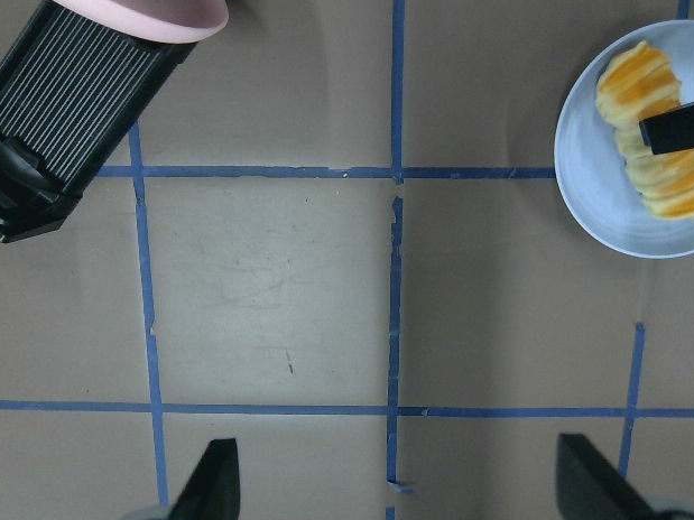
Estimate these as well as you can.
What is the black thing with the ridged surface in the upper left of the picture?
It is a black object with a panel of parallel ridges, though its exact purpose isn't clear.
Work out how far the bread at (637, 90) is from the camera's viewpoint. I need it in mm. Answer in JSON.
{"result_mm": 415}
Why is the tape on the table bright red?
The tape on the table is actually blue, not red.
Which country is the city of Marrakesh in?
Morocco
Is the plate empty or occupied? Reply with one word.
Occupied
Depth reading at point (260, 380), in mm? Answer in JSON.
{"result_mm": 525}
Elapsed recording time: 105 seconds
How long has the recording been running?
The recording has been running for 105 seconds.
